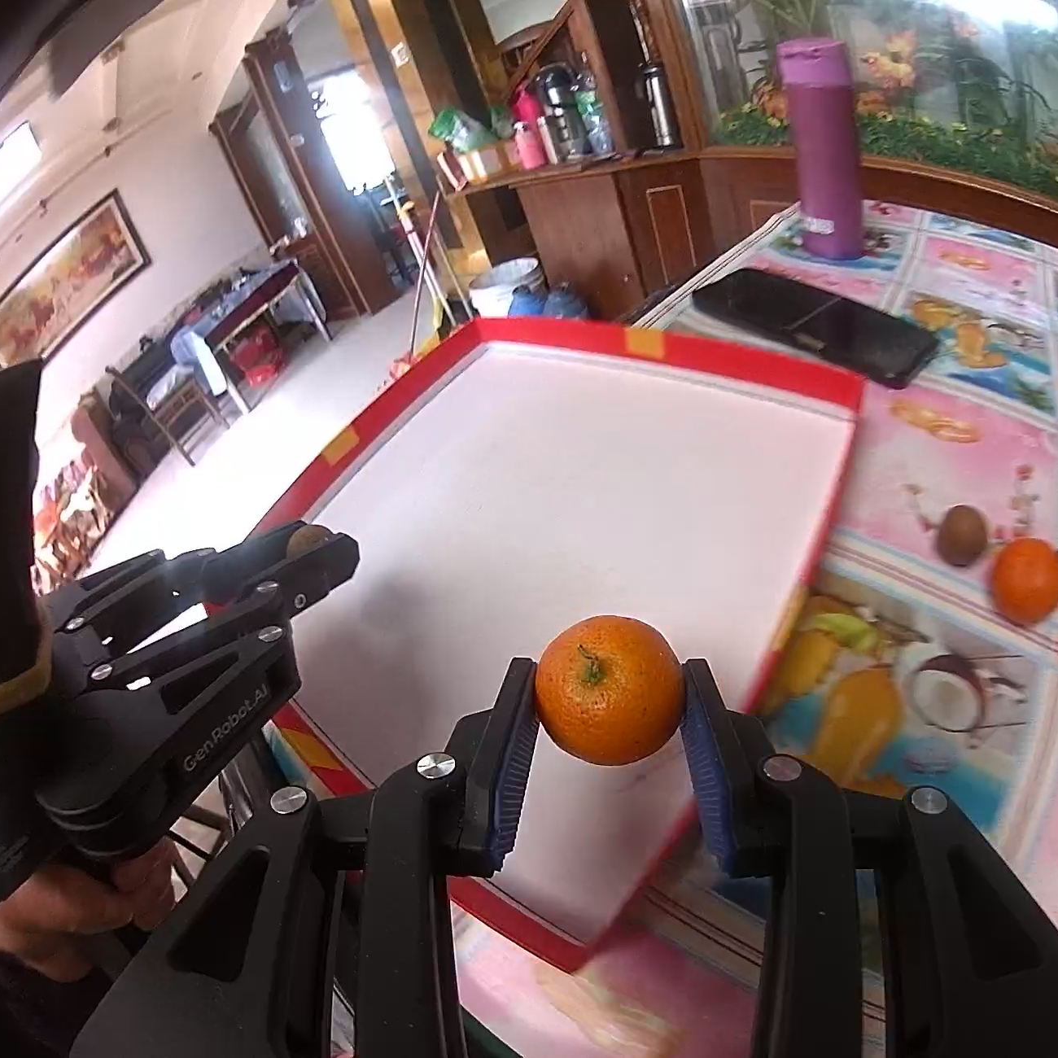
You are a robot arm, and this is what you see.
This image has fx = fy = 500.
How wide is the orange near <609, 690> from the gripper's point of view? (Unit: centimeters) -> 3.2cm
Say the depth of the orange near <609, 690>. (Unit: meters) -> 0.100m
